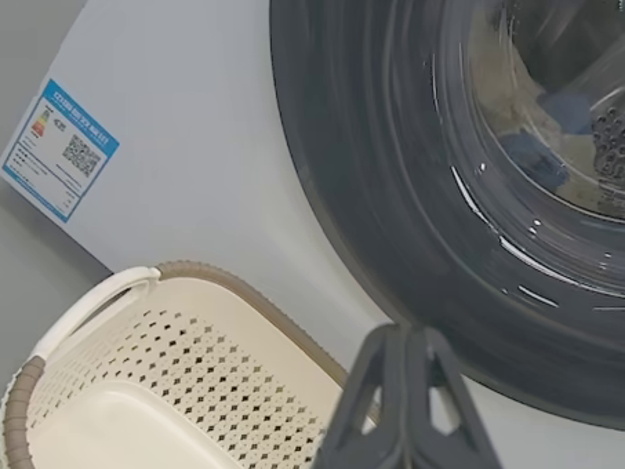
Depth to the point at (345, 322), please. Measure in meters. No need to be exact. roughly 0.48 m
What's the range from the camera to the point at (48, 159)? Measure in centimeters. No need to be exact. roughly 45 cm
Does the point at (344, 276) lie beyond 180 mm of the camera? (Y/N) Y
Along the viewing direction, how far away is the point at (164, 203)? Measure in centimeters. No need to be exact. roughly 45 cm
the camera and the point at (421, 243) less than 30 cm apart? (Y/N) N
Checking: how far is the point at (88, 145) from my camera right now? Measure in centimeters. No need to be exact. roughly 44 cm
